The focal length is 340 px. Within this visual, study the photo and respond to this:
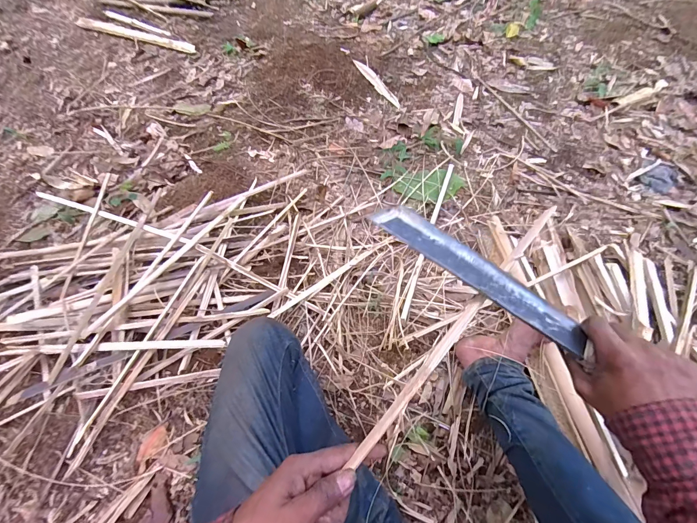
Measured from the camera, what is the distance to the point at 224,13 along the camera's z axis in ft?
4.772

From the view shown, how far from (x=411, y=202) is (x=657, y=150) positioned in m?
0.779

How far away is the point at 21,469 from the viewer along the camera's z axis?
1.905 ft

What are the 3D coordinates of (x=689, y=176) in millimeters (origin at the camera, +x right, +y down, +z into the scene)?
(942, -234, 934)

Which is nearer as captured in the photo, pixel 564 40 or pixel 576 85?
pixel 576 85

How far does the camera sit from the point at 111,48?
52.25 inches

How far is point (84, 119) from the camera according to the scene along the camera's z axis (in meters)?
1.096

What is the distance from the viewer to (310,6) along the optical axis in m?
1.502

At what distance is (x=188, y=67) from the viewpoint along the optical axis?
1.252 meters

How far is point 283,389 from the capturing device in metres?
0.505

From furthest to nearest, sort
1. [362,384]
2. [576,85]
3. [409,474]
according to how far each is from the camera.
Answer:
1. [576,85]
2. [362,384]
3. [409,474]

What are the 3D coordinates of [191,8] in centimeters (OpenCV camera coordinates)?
(-67.9, -109.2, 145.7)

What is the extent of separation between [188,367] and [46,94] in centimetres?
120.2

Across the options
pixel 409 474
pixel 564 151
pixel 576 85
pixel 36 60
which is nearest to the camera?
pixel 409 474

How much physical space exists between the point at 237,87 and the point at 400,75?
0.567 meters

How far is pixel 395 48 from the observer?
127.0cm

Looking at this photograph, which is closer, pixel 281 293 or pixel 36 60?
pixel 281 293

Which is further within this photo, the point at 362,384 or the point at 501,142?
the point at 501,142

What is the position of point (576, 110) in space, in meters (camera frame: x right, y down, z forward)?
(0.735, -0.486, 1.089)

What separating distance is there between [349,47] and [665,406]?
4.418ft

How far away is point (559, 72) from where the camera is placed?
3.919ft

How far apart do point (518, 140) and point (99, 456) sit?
4.024 ft

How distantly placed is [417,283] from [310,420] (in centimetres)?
36.4
